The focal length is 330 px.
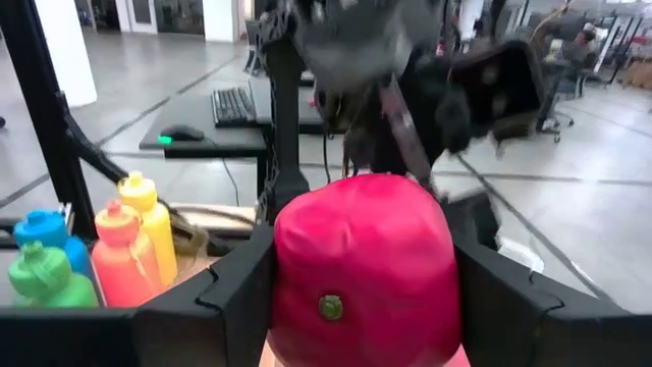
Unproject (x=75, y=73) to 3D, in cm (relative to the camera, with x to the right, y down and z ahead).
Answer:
(-288.4, -127.5, 377.1)

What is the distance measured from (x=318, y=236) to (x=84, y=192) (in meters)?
0.640

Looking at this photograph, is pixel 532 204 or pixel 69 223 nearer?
pixel 69 223

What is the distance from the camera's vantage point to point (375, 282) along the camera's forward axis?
77mm

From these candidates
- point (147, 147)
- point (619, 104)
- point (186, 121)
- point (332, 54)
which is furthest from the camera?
point (619, 104)

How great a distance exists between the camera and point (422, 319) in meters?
0.078

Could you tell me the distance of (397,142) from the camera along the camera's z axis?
18.9 centimetres

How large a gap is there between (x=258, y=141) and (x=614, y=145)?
5545 mm

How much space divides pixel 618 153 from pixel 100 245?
5676 millimetres

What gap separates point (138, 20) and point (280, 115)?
290.89 inches

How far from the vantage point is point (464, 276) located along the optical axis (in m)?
0.084

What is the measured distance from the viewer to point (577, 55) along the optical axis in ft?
14.390

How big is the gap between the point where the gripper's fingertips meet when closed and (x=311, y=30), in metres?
0.107

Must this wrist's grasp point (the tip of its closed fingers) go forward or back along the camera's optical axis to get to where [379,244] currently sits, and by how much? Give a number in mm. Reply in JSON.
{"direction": "back", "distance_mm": 30}

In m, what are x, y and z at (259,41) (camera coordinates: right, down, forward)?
(-0.103, -0.218, 0.503)

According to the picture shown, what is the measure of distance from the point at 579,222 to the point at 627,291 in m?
0.800

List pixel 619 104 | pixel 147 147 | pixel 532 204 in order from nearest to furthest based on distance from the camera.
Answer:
pixel 147 147, pixel 532 204, pixel 619 104

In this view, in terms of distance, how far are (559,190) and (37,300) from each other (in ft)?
12.690

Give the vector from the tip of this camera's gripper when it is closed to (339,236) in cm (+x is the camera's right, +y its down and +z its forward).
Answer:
(-0.7, -0.6, -2.8)

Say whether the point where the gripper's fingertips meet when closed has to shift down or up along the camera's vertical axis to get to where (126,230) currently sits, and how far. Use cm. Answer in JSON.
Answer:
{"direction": "down", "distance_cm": 4.0}

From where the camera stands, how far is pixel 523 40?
17.1 cm

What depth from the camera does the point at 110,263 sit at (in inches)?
16.43

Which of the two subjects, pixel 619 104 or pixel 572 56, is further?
pixel 619 104

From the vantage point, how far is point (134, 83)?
472.3 cm

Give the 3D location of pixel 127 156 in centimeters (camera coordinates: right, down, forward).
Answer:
(-181.0, -25.9, 299.6)

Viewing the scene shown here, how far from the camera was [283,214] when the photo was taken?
0.310 ft

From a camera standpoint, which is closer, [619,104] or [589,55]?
[589,55]
